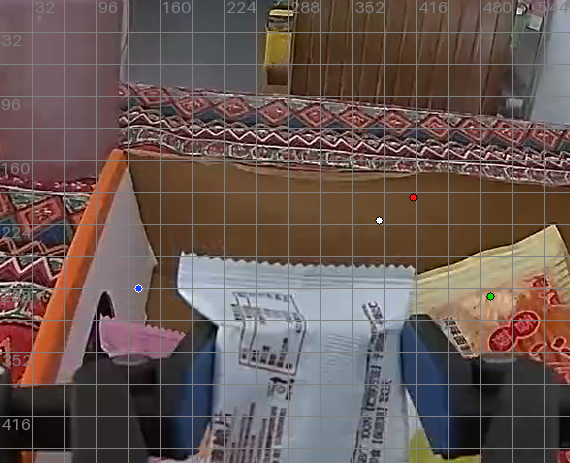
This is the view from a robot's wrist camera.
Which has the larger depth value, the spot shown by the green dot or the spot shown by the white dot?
the spot shown by the white dot

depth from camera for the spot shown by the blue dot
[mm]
308 millimeters

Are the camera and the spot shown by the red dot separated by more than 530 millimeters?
nope

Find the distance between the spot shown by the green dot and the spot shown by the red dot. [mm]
67 millimeters

